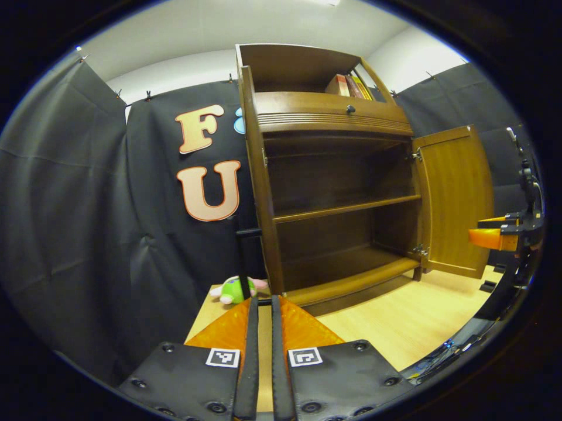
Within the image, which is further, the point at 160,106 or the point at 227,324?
the point at 160,106

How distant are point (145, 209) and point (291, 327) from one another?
0.953 m

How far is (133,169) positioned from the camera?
28.31 inches

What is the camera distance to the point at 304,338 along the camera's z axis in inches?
3.01

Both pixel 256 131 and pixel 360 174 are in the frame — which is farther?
pixel 360 174

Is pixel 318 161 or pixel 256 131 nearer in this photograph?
pixel 256 131

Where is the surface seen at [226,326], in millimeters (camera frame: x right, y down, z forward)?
(-30, 78, 86)

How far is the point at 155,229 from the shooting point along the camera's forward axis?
2.575ft

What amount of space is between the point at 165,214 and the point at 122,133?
612 mm

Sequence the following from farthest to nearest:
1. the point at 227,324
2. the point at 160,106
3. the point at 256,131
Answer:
the point at 160,106
the point at 256,131
the point at 227,324

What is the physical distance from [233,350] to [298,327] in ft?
0.139

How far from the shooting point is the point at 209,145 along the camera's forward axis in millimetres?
837

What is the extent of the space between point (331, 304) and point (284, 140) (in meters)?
0.597

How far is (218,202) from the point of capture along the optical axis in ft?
2.812

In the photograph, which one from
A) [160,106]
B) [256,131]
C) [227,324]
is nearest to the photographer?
[227,324]

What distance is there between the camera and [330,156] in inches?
31.75

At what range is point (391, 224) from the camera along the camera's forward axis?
73.2 cm

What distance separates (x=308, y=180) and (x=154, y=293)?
0.925 meters

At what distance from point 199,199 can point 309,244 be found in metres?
0.574

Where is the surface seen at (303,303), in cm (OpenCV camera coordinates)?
(6.9, 29.3, 46.3)

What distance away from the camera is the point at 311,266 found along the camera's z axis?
738mm

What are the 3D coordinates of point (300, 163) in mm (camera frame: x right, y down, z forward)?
(87, -229, 780)

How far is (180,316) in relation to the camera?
0.722m
